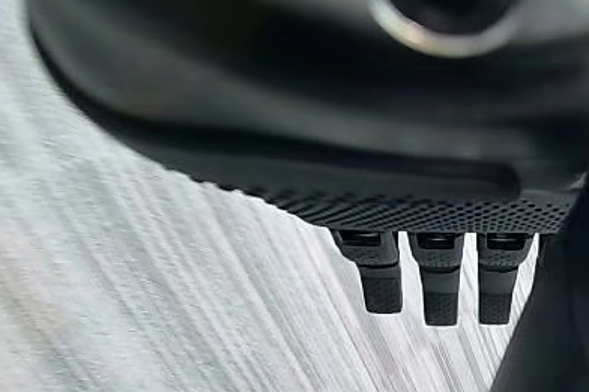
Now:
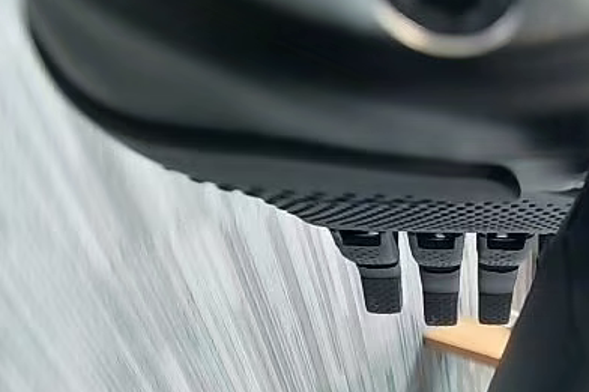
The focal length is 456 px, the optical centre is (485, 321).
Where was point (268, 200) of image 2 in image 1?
on the gripper
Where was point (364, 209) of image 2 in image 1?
on the gripper
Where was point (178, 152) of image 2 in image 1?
on the gripper
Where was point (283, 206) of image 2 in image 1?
on the gripper
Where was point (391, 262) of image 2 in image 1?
on the gripper
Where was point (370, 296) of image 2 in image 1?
on the gripper
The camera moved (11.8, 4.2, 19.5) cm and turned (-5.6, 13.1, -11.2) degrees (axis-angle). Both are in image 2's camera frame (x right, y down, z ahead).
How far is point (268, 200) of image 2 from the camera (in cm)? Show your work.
Match in image 1: it moves with the camera, so can't triangulate
Estimated depth: about 7.8 cm
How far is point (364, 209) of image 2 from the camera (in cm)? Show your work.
Match in image 1: it moves with the camera, so can't triangulate
Estimated depth: about 8.4 cm
